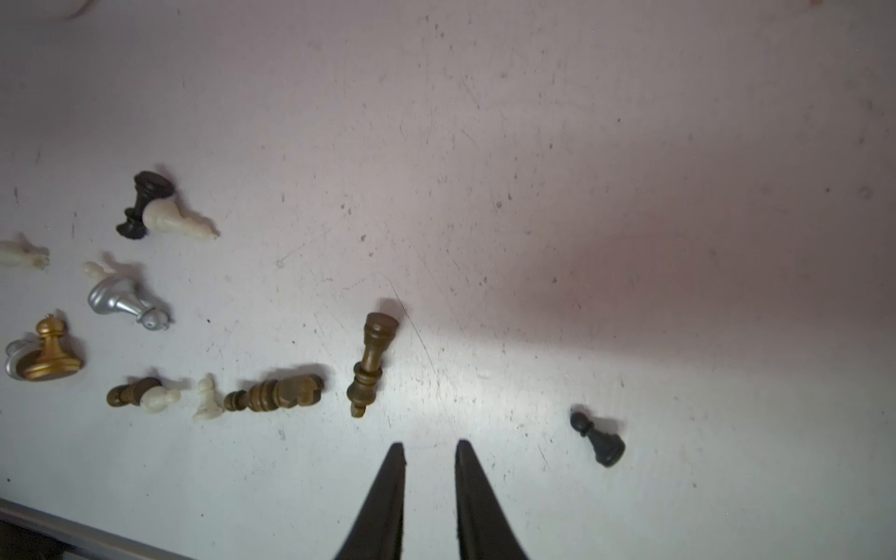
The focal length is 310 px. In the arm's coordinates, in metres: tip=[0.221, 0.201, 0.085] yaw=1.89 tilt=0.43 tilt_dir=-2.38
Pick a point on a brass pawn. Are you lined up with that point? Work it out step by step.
Brass pawn: pixel (294, 391)
Spot straight below the gripper: (462, 367)
Error right in the picture: about -0.095 m
Error up in the picture: about -0.016 m
Picture right, in the arm's axes = (cos(yaw), sin(yaw)) = (cos(1.89), sin(1.89)) = (-0.314, 0.949)
Picture up, in the arm's axes = (-sin(yaw), cos(yaw)) = (-0.949, -0.314)
Move = error right * picture right + error up * picture up = -0.095 * (-0.314, 0.949) + (-0.016) * (-0.949, -0.314) = (0.045, -0.085) m
Goal = tip + move = (0.221, 0.201) + (0.045, -0.085) = (0.266, 0.116) m
Length of the move = sqrt(0.045^2 + (-0.085)^2) = 0.096 m
Lined up (within 0.02 m)? 0.096 >= 0.02, so no
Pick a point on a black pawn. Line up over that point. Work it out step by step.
Black pawn: pixel (608, 444)
Spot straight below the gripper: (462, 367)
Error right in the picture: about 0.072 m
Error up in the picture: about -0.028 m
Picture right, in the arm's axes = (cos(yaw), sin(yaw)) = (cos(1.89), sin(1.89)) = (-0.314, 0.949)
Picture up, in the arm's axes = (-sin(yaw), cos(yaw)) = (-0.949, -0.314)
Move = error right * picture right + error up * picture up = 0.072 * (-0.314, 0.949) + (-0.028) * (-0.949, -0.314) = (0.004, 0.077) m
Goal = tip + move = (0.221, 0.201) + (0.004, 0.077) = (0.225, 0.278) m
Length of the move = sqrt(0.004^2 + 0.077^2) = 0.077 m
Lined up before moving (within 0.02 m)? 0.077 >= 0.02, so no
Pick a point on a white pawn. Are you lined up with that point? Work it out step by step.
White pawn: pixel (210, 411)
Spot straight below the gripper: (462, 367)
Error right in the picture: about -0.158 m
Error up in the picture: about -0.035 m
Picture right, in the arm's axes = (cos(yaw), sin(yaw)) = (cos(1.89), sin(1.89)) = (-0.314, 0.949)
Picture up, in the arm's axes = (-sin(yaw), cos(yaw)) = (-0.949, -0.314)
Move = error right * picture right + error up * picture up = -0.158 * (-0.314, 0.949) + (-0.035) * (-0.949, -0.314) = (0.083, -0.139) m
Goal = tip + move = (0.221, 0.201) + (0.083, -0.139) = (0.304, 0.062) m
Length of the move = sqrt(0.083^2 + (-0.139)^2) = 0.162 m
Lined up (within 0.02 m)? 0.162 >= 0.02, so no
